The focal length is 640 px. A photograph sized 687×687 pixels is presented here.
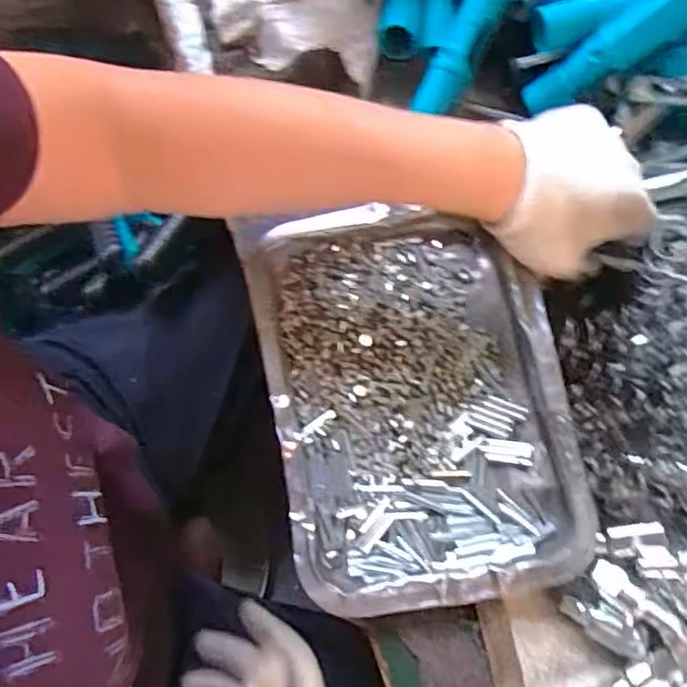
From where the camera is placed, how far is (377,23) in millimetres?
479

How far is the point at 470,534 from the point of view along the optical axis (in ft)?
1.33

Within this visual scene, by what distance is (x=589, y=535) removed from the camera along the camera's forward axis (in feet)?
1.26

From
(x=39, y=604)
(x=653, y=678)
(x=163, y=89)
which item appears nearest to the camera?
(x=39, y=604)

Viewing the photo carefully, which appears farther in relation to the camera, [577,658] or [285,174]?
[577,658]

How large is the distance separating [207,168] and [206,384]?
27.3cm

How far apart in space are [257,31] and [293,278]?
0.660ft

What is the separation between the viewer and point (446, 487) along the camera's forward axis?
41.3 cm

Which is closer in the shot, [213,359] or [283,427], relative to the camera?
[283,427]

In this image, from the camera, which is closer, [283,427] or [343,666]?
[283,427]

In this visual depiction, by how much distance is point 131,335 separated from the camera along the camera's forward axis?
60.6 centimetres

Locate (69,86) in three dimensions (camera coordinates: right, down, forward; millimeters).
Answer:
(-142, -134, 332)

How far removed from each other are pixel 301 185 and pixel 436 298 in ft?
0.44

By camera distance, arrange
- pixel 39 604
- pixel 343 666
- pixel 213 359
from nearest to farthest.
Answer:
pixel 39 604, pixel 343 666, pixel 213 359

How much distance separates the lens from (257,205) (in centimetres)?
37.6

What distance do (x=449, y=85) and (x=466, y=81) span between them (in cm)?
2.0

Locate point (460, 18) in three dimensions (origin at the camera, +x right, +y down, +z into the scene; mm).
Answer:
(84, -233, 458)

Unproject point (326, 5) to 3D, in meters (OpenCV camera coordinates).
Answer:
(-0.013, -0.255, 0.482)

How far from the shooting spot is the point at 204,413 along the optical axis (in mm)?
590

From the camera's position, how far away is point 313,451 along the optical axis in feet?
1.38

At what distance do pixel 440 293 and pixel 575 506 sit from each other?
6.43 inches

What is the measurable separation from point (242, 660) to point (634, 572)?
9.58 inches

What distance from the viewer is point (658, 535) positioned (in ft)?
1.26
